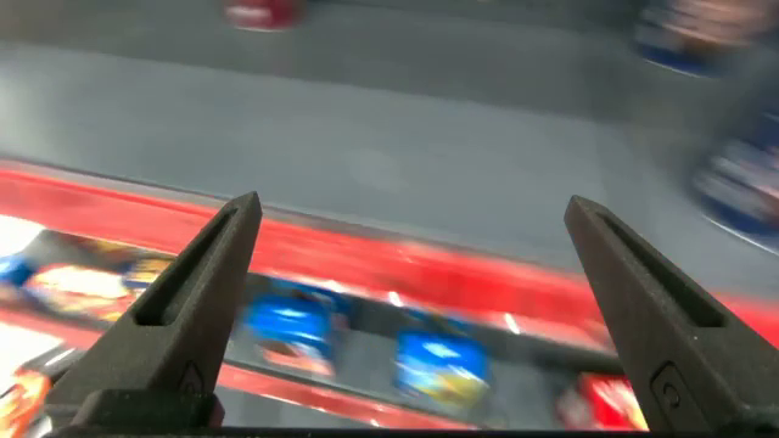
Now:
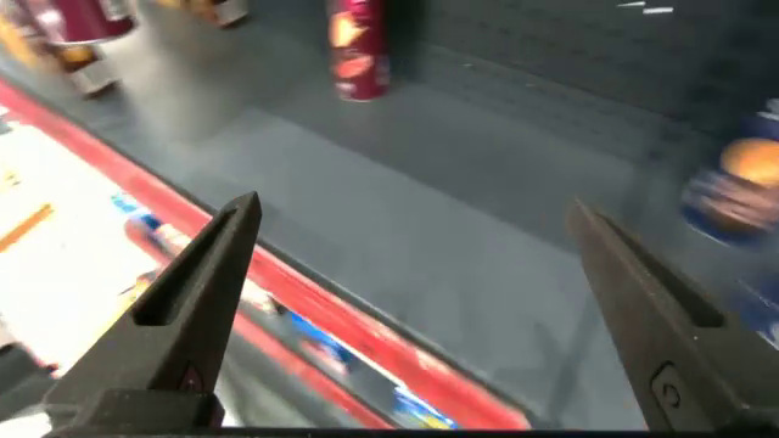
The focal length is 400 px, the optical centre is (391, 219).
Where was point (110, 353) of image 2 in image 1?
on the gripper
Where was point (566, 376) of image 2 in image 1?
hidden
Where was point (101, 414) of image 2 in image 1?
on the gripper
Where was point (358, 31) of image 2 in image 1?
out of view
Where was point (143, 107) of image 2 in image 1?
out of view
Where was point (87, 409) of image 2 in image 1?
on the gripper
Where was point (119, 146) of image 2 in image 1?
out of view
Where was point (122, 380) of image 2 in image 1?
on the gripper
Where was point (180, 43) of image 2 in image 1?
out of view
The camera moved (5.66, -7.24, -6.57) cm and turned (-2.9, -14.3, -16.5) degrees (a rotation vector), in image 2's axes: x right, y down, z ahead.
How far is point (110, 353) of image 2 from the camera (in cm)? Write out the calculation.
Same point in image 1: it moves with the camera, so can't triangulate
Depth by eye ≈ 6.9 cm
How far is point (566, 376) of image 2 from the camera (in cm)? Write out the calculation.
Same point in image 1: hidden, so can't triangulate
Depth by eye ≈ 27.0 cm
